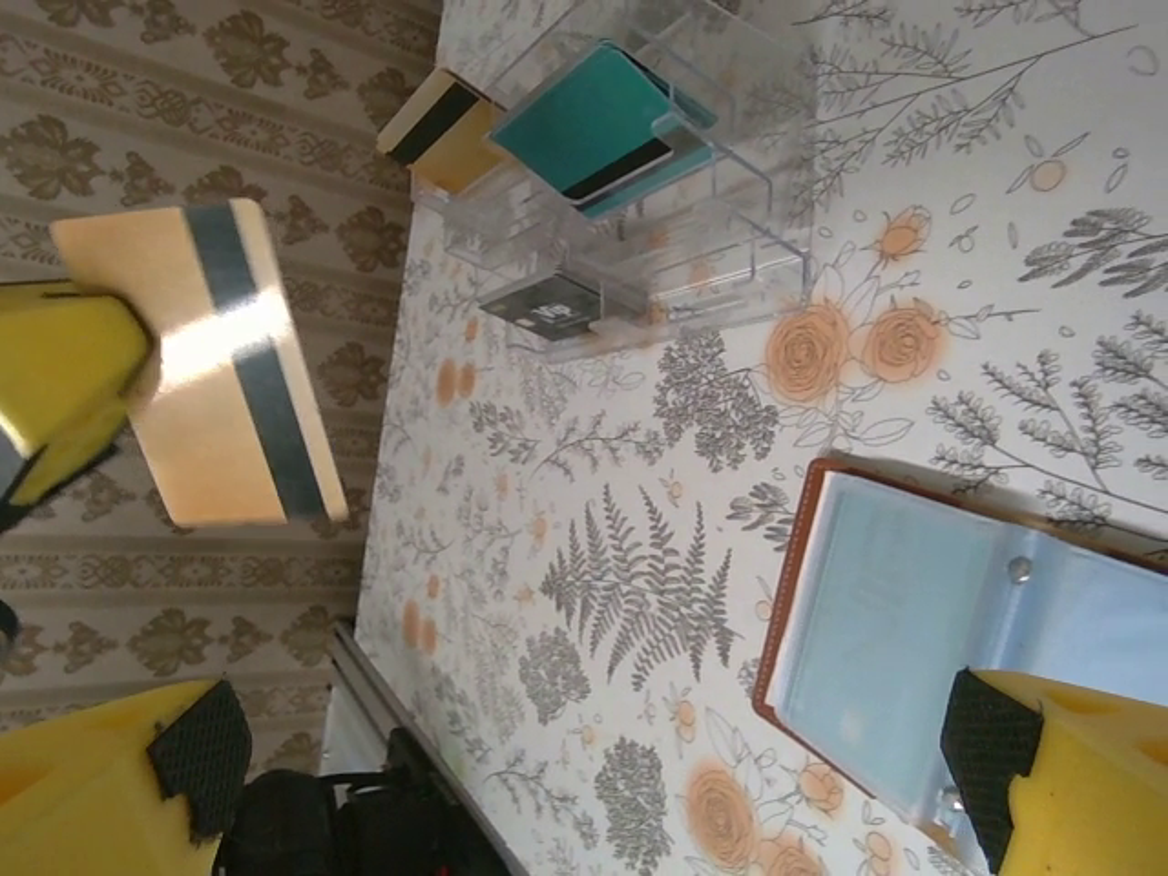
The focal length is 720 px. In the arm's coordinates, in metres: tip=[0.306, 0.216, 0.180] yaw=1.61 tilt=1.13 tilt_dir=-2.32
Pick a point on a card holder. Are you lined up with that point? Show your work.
Card holder: pixel (915, 612)
Spot straight below the gripper: (1107, 657)
Gap right in the picture ~ -0.052 m
Gap up in the picture ~ 0.012 m
Picture right, in the arm's axes = (cos(yaw), sin(yaw)) = (cos(1.61), sin(1.61)) = (-0.039, 0.999)
Picture up, in the arm's axes = (-sin(yaw), cos(yaw)) = (-0.999, -0.039)
Move = gap right * picture right + gap up * picture up = -0.052 * (-0.039, 0.999) + 0.012 * (-0.999, -0.039) = (-0.010, -0.052) m
New position = tip + move = (0.306, 0.216) + (-0.010, -0.052) = (0.296, 0.164) m
Distance to move = sqrt((-0.010)**2 + (-0.052)**2) = 0.053 m
Lined up (within 0.02 m)? 0.053 >= 0.02, so no
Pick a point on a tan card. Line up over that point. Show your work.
Tan card: pixel (438, 119)
Spot straight below the gripper: (1107, 657)
Gap right in the picture ~ -0.193 m
Gap up in the picture ~ 0.243 m
Picture right, in the arm's axes = (cos(yaw), sin(yaw)) = (cos(1.61), sin(1.61)) = (-0.039, 0.999)
Picture up, in the arm's axes = (-sin(yaw), cos(yaw)) = (-0.999, -0.039)
Move = gap right * picture right + gap up * picture up = -0.193 * (-0.039, 0.999) + 0.243 * (-0.999, -0.039) = (-0.235, -0.202) m
New position = tip + move = (0.306, 0.216) + (-0.235, -0.202) = (0.071, 0.014) m
Distance to move = sqrt((-0.235)**2 + (-0.202)**2) = 0.310 m
Already lined up (within 0.02 m)? 0.310 >= 0.02, so no
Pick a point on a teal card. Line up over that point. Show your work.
Teal card: pixel (584, 119)
Spot straight below the gripper: (1107, 657)
Gap right in the picture ~ -0.108 m
Gap up in the picture ~ 0.196 m
Picture right, in the arm's axes = (cos(yaw), sin(yaw)) = (cos(1.61), sin(1.61)) = (-0.039, 0.999)
Picture up, in the arm's axes = (-sin(yaw), cos(yaw)) = (-0.999, -0.039)
Move = gap right * picture right + gap up * picture up = -0.108 * (-0.039, 0.999) + 0.196 * (-0.999, -0.039) = (-0.192, -0.116) m
New position = tip + move = (0.306, 0.216) + (-0.192, -0.116) = (0.114, 0.100) m
Distance to move = sqrt((-0.192)**2 + (-0.116)**2) = 0.224 m
Already lined up (within 0.02 m)? 0.224 >= 0.02, so no
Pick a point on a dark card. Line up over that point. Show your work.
Dark card: pixel (548, 309)
Spot straight below the gripper: (1107, 657)
Gap right in the picture ~ -0.218 m
Gap up in the picture ~ 0.174 m
Picture right, in the arm's axes = (cos(yaw), sin(yaw)) = (cos(1.61), sin(1.61)) = (-0.039, 0.999)
Picture up, in the arm's axes = (-sin(yaw), cos(yaw)) = (-0.999, -0.039)
Move = gap right * picture right + gap up * picture up = -0.218 * (-0.039, 0.999) + 0.174 * (-0.999, -0.039) = (-0.165, -0.225) m
New position = tip + move = (0.306, 0.216) + (-0.165, -0.225) = (0.141, -0.009) m
Distance to move = sqrt((-0.165)**2 + (-0.225)**2) = 0.279 m
Already lined up (within 0.02 m)? 0.279 >= 0.02, so no
